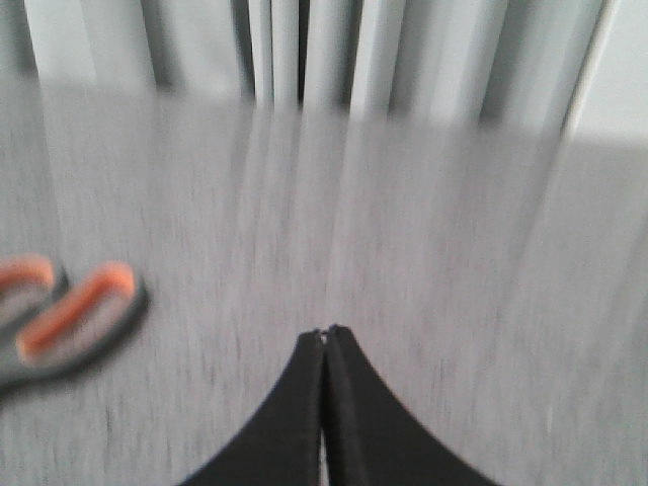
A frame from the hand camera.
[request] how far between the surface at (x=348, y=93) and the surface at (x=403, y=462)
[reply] ~58.4 cm
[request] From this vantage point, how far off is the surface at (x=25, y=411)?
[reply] ~19.2 cm
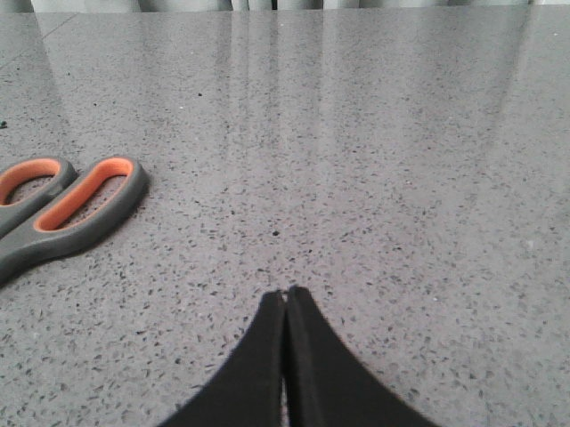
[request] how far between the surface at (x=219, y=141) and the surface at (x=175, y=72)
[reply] ~13.4 cm
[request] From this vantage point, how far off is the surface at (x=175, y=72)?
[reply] ~37.7 cm
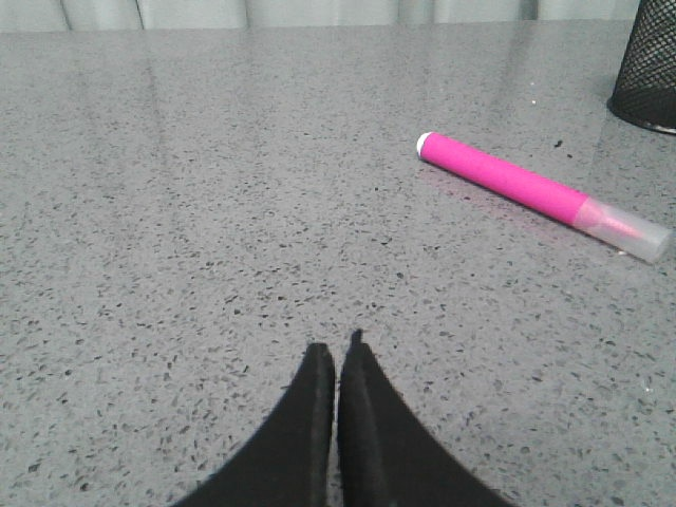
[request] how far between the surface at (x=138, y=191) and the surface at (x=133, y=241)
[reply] ~4.6 cm
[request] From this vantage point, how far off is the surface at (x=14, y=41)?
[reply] ~51.9 cm
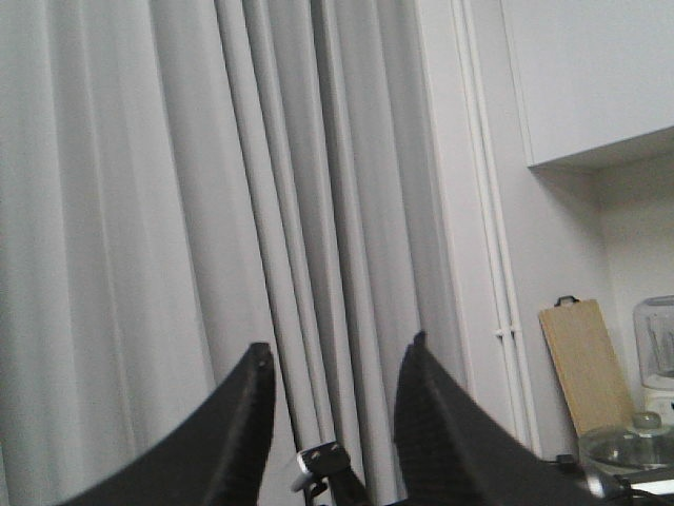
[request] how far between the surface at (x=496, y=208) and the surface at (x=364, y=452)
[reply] ~61.0 cm
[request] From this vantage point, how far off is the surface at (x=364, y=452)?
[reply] ~90.6 cm
